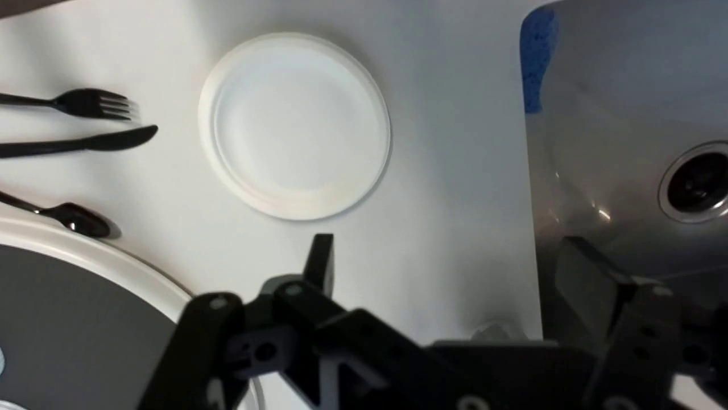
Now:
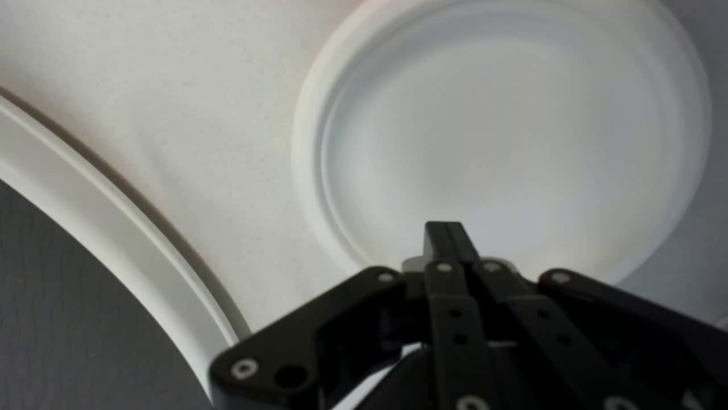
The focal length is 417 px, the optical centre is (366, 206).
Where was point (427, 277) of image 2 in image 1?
on the gripper
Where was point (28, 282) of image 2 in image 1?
[137, 349]
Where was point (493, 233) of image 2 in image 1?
[368, 303]
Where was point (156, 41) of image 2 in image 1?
[215, 235]
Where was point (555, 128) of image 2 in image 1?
[385, 260]
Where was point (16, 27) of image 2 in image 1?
[149, 232]
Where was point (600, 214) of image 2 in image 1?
[411, 292]
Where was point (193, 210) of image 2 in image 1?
hidden
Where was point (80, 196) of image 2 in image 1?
[178, 305]
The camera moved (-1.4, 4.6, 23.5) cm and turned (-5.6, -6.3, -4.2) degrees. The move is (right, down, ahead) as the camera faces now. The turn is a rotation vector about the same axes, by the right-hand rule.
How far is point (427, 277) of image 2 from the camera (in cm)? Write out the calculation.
Match in image 1: it moves with the camera, so can't triangulate
Estimated depth ~ 12.2 cm
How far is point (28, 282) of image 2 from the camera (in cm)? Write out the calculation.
Match in image 1: (137, 349)
Lens distortion: small
With the camera's turn undone = (137, 349) rotated by (5.6, 6.3, 4.2) degrees = (191, 285)
Parallax in x = 191 - 28 = 163 px
Pixels from centre = 191 - 366 = -175 px
Depth = (focal length * move right - pixels from centre * move ahead) / parallax = (417 * (-1.4) - (-175) * 23.5) / 163 = (-583.8 - (-4112.5)) / 163 = 3528.7 / 163 = 21.6 cm
